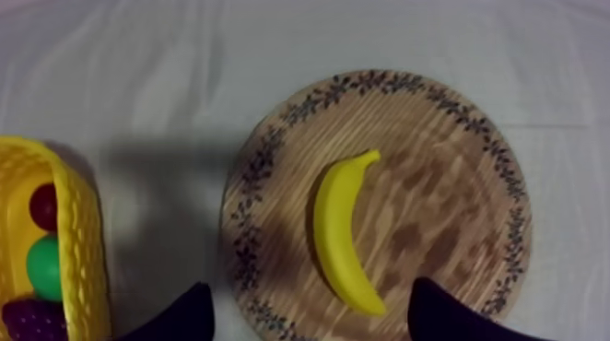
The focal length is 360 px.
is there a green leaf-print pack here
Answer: no
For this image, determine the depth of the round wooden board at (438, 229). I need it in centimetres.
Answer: 36.1 centimeters
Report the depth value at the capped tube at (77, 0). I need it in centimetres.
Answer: I'd need a view that shows the capped tube, and this one doesn't.
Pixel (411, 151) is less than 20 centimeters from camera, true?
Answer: no
